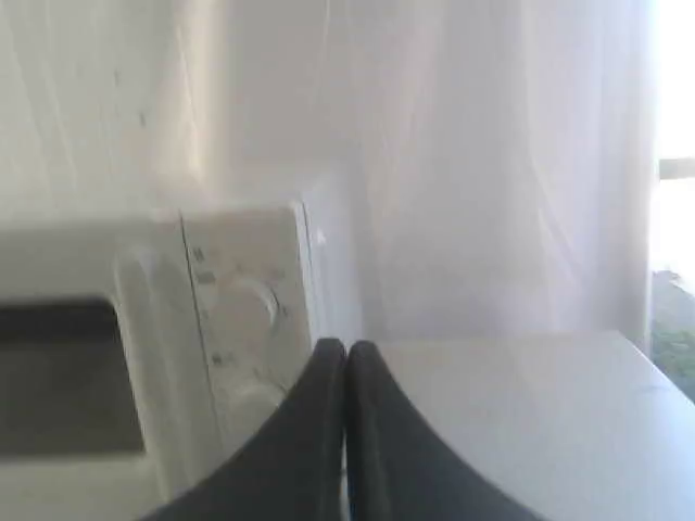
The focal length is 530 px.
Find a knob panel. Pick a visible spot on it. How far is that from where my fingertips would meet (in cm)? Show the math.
Where the fingertips would meet: at (343, 381), depth ≈ 12.0 cm
Knob panel: at (241, 239), depth ≈ 36.6 cm
Ahead = object depth - fingertip depth = 36.6 - 12.0 = 24.6 cm
Right of the fingertips ≈ -7.1 cm
Down from the fingertips ≈ -3.2 cm
Distance = sqrt(ahead^2 + right^2 + down^2) = sqrt(24.6^2 + (-7.1)^2 + (-3.2)^2) = 25.8 cm
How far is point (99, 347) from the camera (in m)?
0.423
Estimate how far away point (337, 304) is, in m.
0.510
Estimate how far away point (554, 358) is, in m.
0.700
